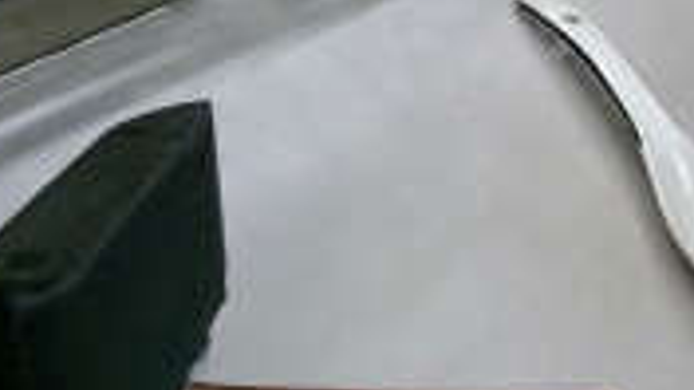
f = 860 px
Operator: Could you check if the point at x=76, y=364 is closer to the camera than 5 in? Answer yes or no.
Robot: yes
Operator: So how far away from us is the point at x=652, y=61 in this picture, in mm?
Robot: Close to 285 mm.
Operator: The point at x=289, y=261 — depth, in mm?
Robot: Close to 214 mm.
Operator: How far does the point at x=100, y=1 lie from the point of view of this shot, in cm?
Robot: 22.0 cm, roughly.
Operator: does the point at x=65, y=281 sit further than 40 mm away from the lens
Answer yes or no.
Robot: yes
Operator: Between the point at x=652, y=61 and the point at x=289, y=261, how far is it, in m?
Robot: About 0.152 m.
